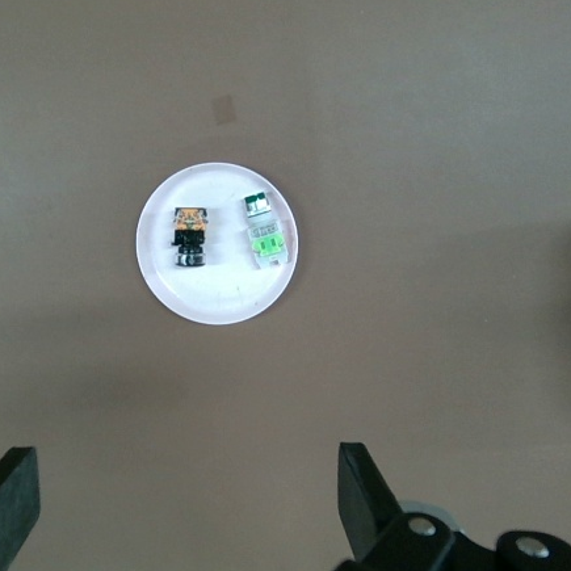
Q: Teleop here, how wide is the plate so I can set the jaws? Give it in m.
A: roughly 0.185 m
Q: The plate — depth? Give it in m.
A: roughly 0.599 m
